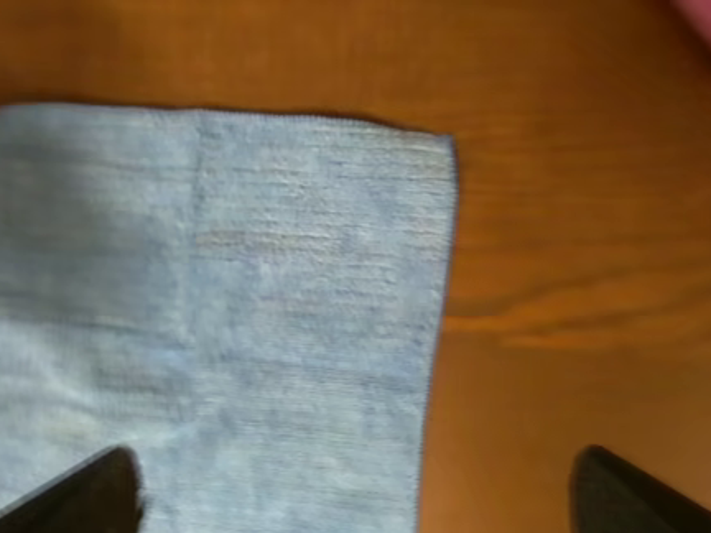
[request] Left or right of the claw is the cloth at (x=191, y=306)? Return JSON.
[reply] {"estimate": "left"}
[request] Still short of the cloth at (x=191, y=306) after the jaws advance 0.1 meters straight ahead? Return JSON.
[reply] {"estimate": true}
